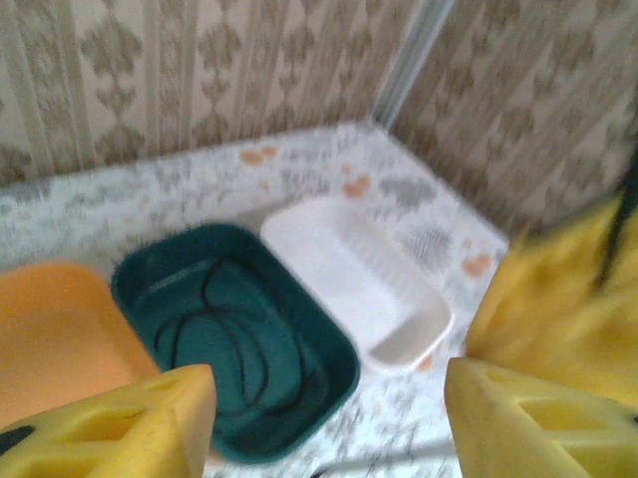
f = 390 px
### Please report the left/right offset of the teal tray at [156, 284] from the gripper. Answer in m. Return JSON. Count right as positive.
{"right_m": -0.188}

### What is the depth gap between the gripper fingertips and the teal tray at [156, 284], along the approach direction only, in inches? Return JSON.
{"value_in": 11.6}

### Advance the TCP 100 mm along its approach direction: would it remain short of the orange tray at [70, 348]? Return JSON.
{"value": true}

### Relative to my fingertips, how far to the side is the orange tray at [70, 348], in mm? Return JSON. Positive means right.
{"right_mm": -244}

